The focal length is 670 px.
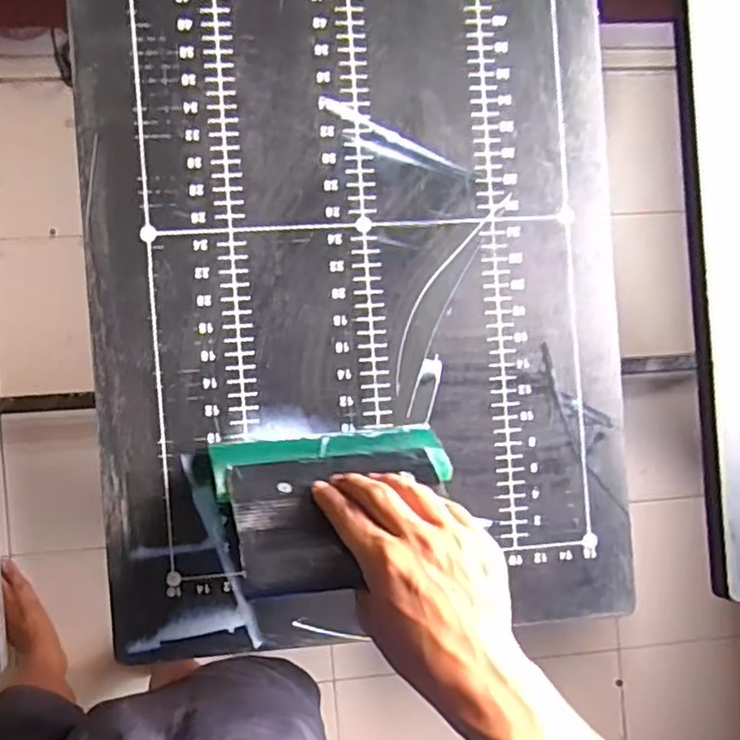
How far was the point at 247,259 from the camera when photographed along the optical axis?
0.499 meters

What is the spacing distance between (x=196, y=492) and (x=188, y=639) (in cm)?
10.7

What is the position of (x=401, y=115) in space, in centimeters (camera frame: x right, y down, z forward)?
(1.8, -18.6, 54.5)

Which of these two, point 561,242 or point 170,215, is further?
point 561,242

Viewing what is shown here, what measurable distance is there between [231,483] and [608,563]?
0.306 meters

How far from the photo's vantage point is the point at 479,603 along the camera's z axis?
36.8cm

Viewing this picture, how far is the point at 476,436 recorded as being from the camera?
0.530 meters

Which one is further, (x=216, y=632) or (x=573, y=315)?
(x=573, y=315)

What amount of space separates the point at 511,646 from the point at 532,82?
42.3 centimetres

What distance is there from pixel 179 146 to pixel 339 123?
4.76 inches

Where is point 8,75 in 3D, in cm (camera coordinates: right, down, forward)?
(-73.4, -59.1, 134.0)

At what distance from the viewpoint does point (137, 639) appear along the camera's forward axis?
44.3 cm

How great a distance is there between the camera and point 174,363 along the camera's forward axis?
47.5cm

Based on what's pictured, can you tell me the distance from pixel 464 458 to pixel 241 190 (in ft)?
0.854

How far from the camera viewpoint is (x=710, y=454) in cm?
59.4

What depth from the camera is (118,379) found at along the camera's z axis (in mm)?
460

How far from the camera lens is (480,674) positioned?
359mm

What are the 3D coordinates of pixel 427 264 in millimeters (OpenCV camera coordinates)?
(39, -76, 536)

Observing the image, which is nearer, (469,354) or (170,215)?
(170,215)

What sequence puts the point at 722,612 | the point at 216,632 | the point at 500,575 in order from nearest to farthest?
the point at 500,575 → the point at 216,632 → the point at 722,612

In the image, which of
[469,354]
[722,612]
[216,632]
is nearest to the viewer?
[216,632]

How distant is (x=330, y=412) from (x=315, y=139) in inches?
7.94

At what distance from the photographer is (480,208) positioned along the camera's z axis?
55.2 cm
